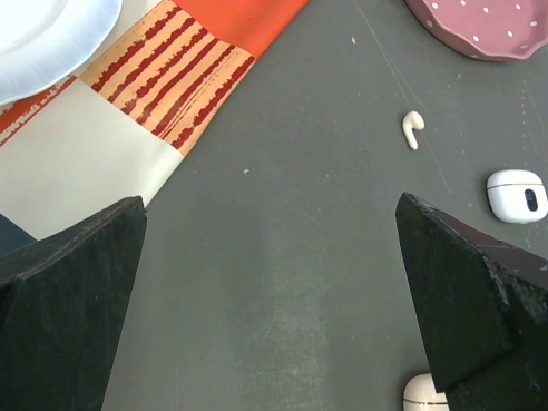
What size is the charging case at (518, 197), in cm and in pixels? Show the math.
Real span ≈ 4.5 cm
Edges: (515, 169), (521, 223)
Span in pixels = √((521 - 515)² + (223 - 169)²) = 54 px
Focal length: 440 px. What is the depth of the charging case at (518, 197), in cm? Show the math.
Depth = focal length · real span / span in pixels = 440 · 4.5 / 54 = 36.7 cm
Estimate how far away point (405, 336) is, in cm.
30.5
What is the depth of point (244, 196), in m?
0.30
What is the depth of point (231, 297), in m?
0.27
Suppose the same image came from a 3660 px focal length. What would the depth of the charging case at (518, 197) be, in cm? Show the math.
Depth = focal length · real span / span in pixels = 3660 · 4.5 / 54 = 305.0 cm
